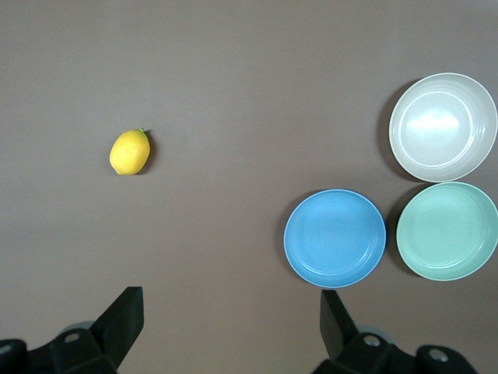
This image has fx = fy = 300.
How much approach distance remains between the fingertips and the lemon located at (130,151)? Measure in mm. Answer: 381
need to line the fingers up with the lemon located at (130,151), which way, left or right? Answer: left
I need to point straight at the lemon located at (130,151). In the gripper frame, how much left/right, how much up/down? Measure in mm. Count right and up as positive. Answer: -206, 98
